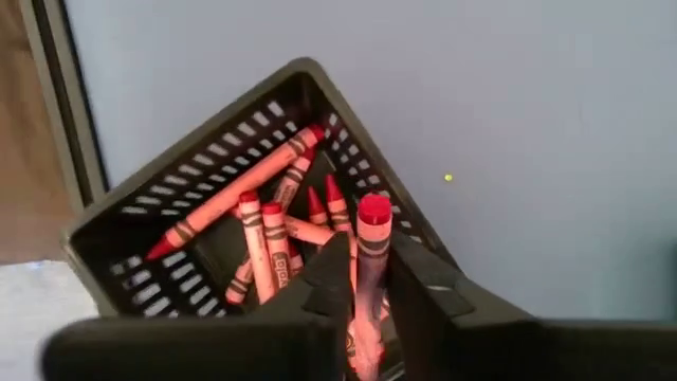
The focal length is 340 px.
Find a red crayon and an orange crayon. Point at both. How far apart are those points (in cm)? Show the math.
Red crayon: pixel (290, 183), depth ≈ 15.3 cm
Orange crayon: pixel (273, 216), depth ≈ 14.6 cm
Gap across the image ≈ 1.5 cm
Depth gap = 15.3 - 14.6 = 0.7 cm
Straight-line distance = sqrt(gap across the image^2 + depth gap^2) = sqrt(1.5^2 + 0.7^2) = 1.7 cm
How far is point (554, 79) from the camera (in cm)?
16.4
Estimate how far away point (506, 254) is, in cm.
17.0
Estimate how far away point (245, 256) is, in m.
0.162
